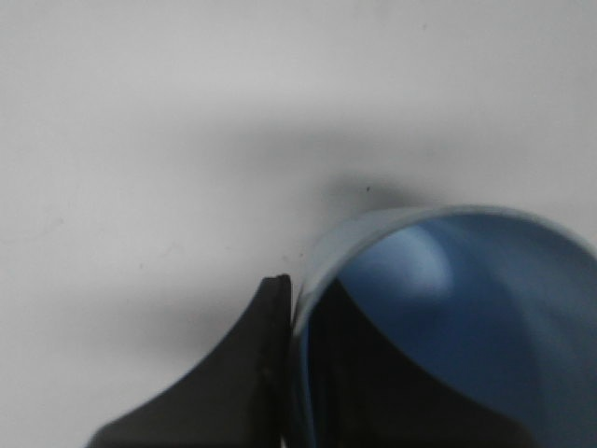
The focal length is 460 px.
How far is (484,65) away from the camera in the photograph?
0.182 m

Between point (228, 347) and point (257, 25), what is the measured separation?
0.432 feet

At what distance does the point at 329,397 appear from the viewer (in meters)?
0.077

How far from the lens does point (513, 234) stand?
0.161 meters

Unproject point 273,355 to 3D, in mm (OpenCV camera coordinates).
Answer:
(-5, 27, 82)

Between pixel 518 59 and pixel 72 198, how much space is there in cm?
18.3

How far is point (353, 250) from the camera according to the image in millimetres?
181

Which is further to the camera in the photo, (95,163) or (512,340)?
(95,163)

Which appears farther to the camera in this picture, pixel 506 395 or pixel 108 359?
pixel 108 359

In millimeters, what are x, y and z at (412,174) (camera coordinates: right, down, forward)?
(46, -12, 184)

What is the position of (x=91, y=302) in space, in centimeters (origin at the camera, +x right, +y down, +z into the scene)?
(-8.2, 3.9, 18.1)

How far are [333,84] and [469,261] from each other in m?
0.085

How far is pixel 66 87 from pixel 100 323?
0.092 meters

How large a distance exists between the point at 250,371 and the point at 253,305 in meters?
0.030

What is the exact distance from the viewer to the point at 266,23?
6.93 inches

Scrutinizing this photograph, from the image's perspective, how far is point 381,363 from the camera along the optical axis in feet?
0.257

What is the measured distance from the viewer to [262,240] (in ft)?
0.601

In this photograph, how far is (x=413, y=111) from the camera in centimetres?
18.2

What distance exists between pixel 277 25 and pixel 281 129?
39 millimetres

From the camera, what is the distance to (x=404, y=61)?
0.180 meters

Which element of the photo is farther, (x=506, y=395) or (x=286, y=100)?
(x=286, y=100)
